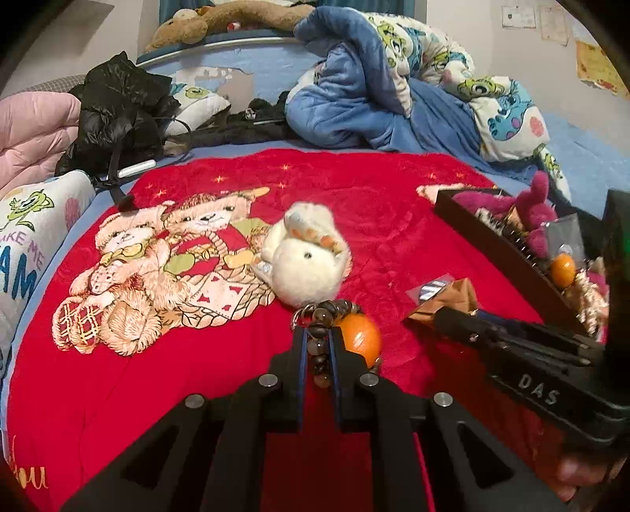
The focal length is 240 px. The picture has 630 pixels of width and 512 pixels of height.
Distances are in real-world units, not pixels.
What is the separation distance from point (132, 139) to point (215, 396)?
758mm

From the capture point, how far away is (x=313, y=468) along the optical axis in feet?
0.330

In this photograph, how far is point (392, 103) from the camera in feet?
2.024

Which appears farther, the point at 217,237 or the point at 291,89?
the point at 291,89

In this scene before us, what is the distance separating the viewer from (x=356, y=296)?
8.30 inches

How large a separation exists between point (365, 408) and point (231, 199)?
0.349 meters

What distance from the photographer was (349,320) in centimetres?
13.8

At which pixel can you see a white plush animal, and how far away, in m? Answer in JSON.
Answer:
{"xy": [307, 256], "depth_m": 0.175}

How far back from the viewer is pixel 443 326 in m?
0.138

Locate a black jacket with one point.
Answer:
(118, 106)

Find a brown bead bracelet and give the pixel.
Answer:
(321, 327)

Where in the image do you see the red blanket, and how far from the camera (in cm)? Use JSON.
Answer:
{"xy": [374, 205], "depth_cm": 35.1}

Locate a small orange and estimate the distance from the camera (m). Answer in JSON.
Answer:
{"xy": [360, 339], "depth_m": 0.129}

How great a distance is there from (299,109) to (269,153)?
0.255m

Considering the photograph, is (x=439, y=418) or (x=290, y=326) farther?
(x=290, y=326)

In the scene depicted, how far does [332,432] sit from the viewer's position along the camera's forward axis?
0.119 meters

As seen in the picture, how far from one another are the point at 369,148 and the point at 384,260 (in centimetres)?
58.5

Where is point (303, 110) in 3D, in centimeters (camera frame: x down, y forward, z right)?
(-46.9, 60.0, -3.6)

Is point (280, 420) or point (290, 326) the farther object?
point (290, 326)

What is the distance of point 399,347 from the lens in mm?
171

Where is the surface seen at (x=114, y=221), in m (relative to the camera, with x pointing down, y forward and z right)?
(-0.080, 0.287, -0.328)

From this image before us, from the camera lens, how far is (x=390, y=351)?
0.552 feet

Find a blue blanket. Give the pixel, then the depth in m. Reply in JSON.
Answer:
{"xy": [374, 91], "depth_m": 0.587}
